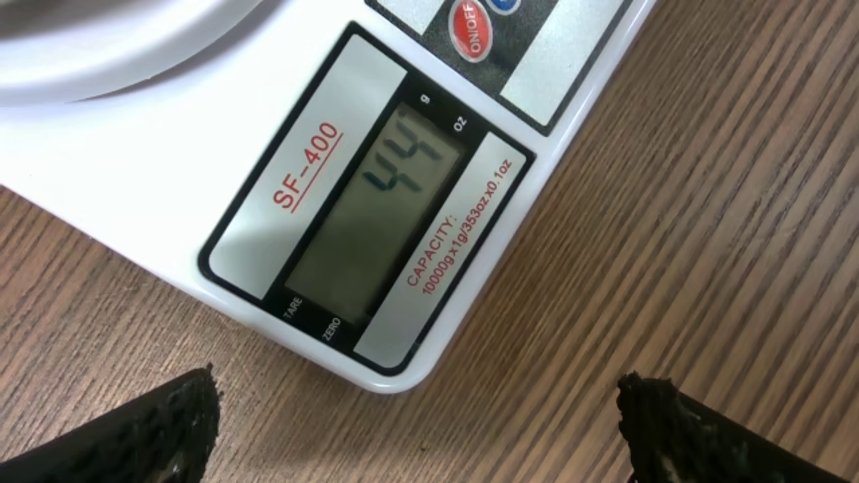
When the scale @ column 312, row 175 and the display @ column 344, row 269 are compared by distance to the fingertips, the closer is the display.
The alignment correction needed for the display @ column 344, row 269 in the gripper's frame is 2.0 cm to the left and 2.0 cm up.
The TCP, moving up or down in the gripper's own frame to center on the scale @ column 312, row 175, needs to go 4.2 cm up.
